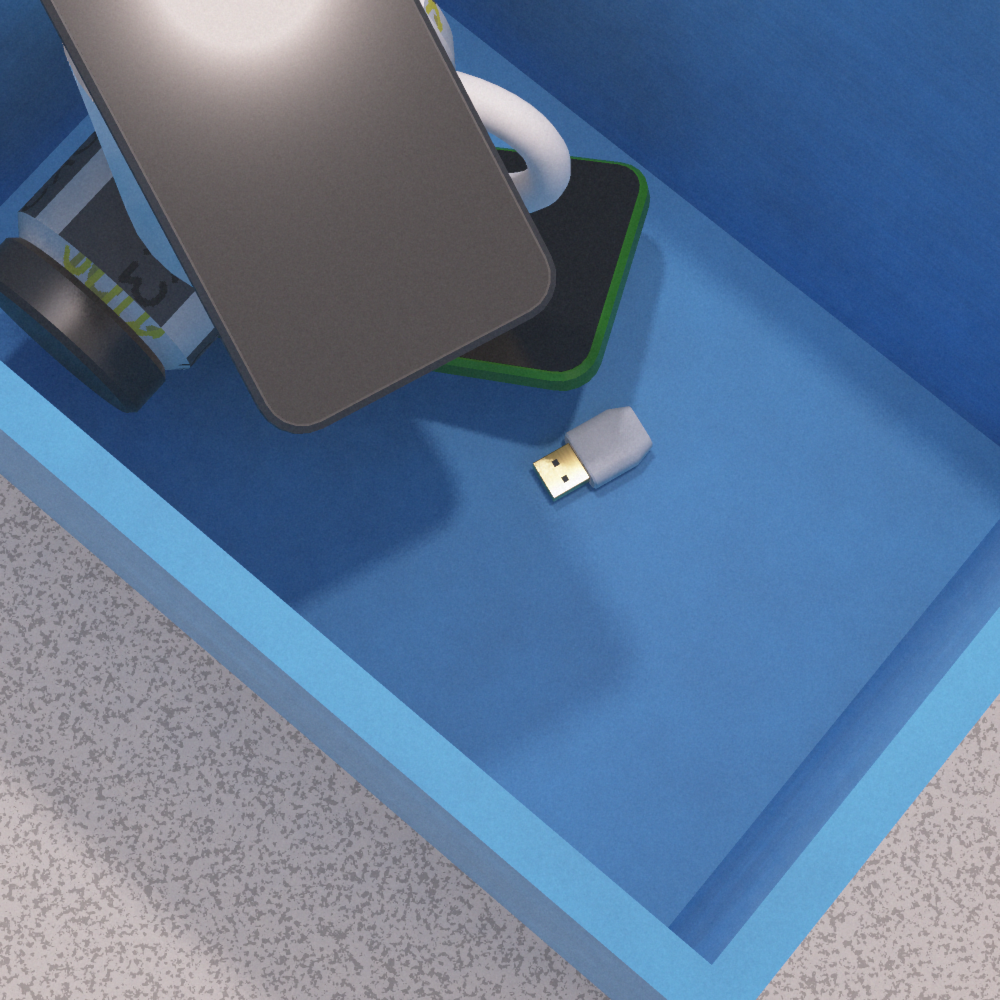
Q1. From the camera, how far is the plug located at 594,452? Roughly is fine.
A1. approximately 594 millimetres

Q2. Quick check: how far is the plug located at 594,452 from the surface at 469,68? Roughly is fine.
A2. approximately 126 millimetres

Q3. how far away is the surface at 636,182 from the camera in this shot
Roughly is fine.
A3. approximately 577 millimetres

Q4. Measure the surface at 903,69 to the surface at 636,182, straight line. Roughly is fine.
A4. approximately 124 millimetres

